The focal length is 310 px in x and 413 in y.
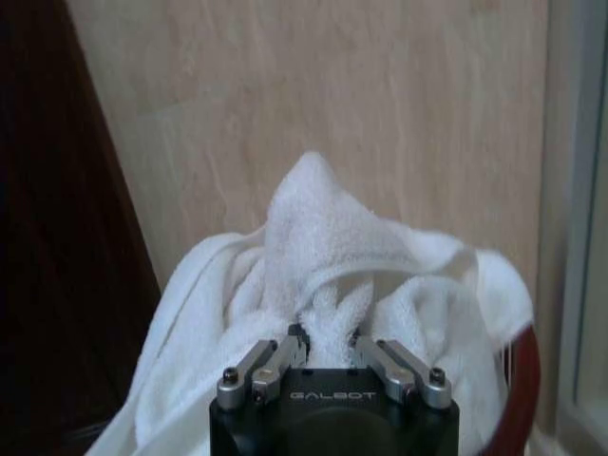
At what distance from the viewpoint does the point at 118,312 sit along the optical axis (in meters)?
0.519

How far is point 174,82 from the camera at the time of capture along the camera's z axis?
0.342 meters

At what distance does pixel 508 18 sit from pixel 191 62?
35.3 cm

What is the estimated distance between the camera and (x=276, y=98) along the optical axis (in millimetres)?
349

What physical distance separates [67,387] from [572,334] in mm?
805

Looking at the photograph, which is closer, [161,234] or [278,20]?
[278,20]

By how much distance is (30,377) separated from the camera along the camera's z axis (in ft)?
1.810

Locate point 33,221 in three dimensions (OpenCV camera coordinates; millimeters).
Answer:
(-429, -11, 476)

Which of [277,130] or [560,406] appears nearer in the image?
[277,130]

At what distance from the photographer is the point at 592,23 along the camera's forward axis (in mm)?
307

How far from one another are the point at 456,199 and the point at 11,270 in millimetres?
684

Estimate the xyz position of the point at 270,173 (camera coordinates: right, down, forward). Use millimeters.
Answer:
(-45, -52, 369)

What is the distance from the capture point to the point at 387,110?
0.356m

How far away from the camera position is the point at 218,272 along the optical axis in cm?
23.8

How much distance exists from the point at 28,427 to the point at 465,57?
86.2 cm

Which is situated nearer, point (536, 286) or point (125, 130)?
point (125, 130)

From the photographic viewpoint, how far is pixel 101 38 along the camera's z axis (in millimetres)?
329

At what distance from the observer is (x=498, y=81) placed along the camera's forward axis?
0.352 m

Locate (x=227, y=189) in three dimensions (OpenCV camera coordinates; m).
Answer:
(-0.097, -0.038, 0.373)

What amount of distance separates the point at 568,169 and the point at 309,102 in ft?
0.984

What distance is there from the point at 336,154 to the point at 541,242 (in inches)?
11.00
